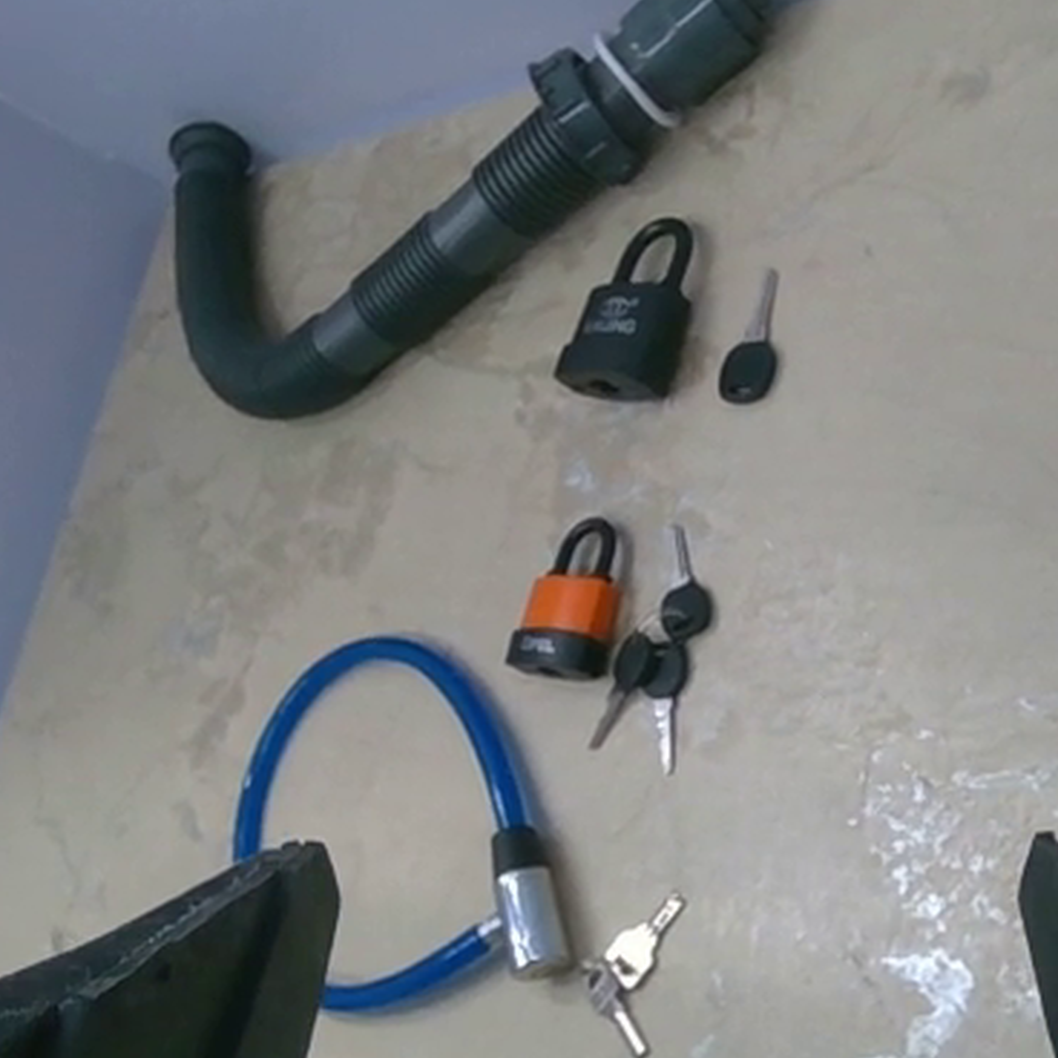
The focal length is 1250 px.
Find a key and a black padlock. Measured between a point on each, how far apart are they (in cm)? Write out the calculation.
Key: at (628, 955), depth ≈ 48.8 cm
Black padlock: at (619, 360), depth ≈ 55.3 cm
Difference across the image ≈ 24.4 cm
Depth difference = 55.3 - 48.8 = 6.5 cm
Total distance = √(difference across the image² + depth difference²) = √(24.4² + 6.5²) = 25.3 cm
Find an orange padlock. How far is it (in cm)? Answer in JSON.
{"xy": [562, 639], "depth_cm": 53.0}
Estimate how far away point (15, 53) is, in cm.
84.3
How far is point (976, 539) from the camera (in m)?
0.448
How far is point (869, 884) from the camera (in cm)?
43.4
